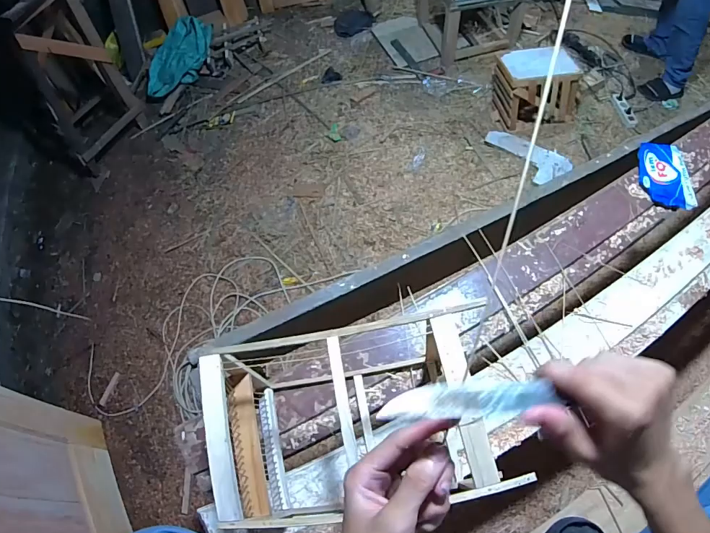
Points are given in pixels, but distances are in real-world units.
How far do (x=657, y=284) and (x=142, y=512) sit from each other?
1.486 meters

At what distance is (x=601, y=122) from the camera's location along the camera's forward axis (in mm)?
1552

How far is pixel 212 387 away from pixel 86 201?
5.545 ft

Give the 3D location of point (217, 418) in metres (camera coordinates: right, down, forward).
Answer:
(-0.158, 0.172, 0.465)

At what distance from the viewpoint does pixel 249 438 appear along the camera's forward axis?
556mm

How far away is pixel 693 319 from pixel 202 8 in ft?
8.538

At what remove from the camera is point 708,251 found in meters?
0.693

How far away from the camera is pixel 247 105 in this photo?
1.870m

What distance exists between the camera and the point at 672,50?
137.5 cm

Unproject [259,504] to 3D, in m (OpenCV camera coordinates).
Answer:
(-0.132, 0.311, 0.513)

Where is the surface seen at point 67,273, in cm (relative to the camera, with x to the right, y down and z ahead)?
(-119.7, 5.4, 155.2)

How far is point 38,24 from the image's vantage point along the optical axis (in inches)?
54.53

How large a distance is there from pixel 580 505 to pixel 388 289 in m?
0.504

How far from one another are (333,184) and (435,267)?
2.847 ft

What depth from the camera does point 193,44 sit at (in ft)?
5.994

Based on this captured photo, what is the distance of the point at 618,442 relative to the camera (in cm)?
22.9

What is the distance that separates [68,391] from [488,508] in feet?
4.563

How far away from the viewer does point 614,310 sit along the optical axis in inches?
26.80
